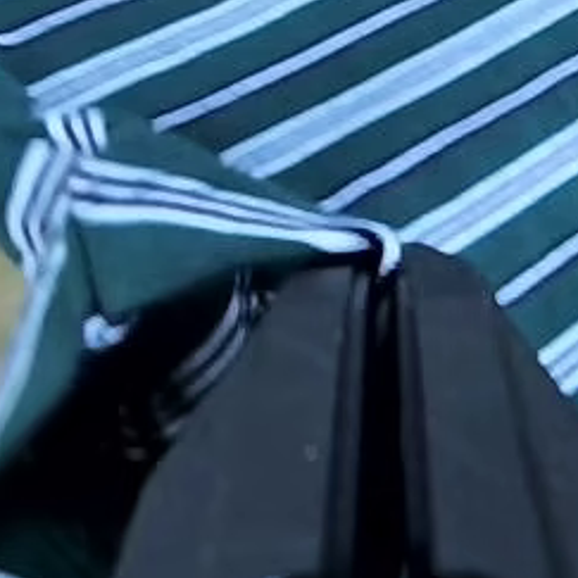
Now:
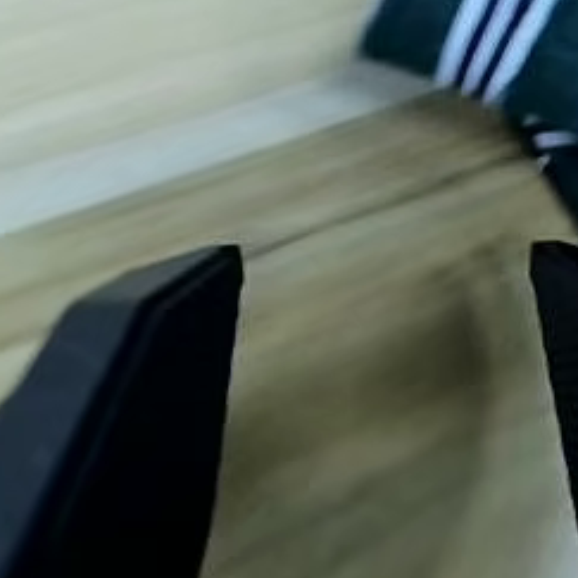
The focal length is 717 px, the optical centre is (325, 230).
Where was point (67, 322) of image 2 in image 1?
on the gripper
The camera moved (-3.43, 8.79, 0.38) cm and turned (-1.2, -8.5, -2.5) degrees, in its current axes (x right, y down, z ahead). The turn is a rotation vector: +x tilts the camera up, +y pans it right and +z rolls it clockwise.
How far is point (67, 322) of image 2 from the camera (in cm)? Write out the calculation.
Match in image 1: it moves with the camera, so can't triangulate
Estimated depth ≈ 7.2 cm
